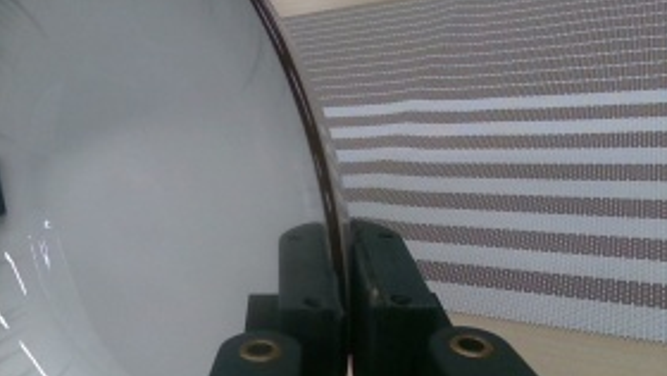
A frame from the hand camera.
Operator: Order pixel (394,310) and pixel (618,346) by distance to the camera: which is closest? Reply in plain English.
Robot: Going with pixel (394,310).
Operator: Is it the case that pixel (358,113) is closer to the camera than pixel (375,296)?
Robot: No
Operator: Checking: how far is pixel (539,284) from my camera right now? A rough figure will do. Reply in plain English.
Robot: 9 inches or so.
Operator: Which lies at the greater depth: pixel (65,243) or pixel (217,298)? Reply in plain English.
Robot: Pixel (65,243) is further.
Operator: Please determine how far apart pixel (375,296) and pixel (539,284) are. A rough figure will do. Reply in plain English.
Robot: Approximately 7 inches.
